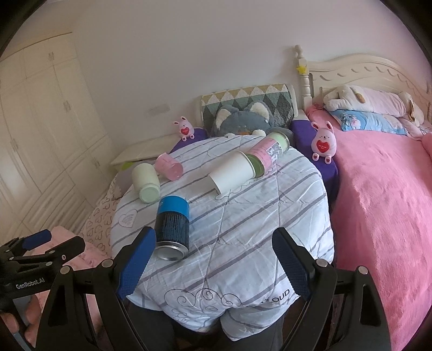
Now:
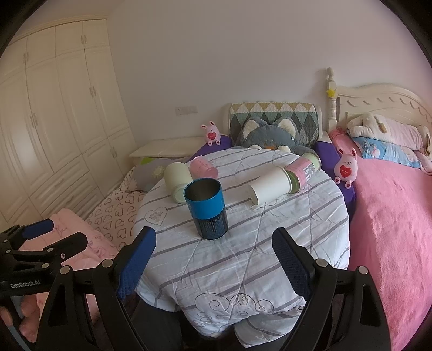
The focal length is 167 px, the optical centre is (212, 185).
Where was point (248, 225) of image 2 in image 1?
[211, 216]
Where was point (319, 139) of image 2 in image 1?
[295, 118]
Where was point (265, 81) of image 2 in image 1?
[233, 68]
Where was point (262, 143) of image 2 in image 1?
[236, 130]
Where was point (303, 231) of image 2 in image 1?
[270, 216]
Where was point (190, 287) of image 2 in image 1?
[158, 284]
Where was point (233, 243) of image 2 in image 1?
[196, 237]
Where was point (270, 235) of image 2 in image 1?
[234, 225]
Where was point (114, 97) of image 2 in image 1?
[88, 108]
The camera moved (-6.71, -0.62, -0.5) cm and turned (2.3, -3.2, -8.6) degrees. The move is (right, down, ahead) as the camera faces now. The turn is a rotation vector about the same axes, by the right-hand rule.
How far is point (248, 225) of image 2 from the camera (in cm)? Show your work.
Same point in image 1: (211, 216)
Lens distortion: small
Corrected for the turn = (211, 216) rotated by (-2.3, 3.2, 8.6) degrees = (215, 223)
Parallax in x = 215 - 248 = -33 px
Pixels from centre = 215 - 212 = 3 px
Depth = (focal length × move right - pixels from centre × move ahead) / parallax = (167 × (-6.71) - 3 × (-0.5)) / (-33) = (-1120.57 - (-1.5)) / (-33) = -1119.07 / (-33) = 33.9 cm
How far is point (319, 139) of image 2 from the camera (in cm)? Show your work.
Same point in image 1: (295, 118)
Lens distortion: too large to triangulate
Depth by eye ≈ 92.5 cm
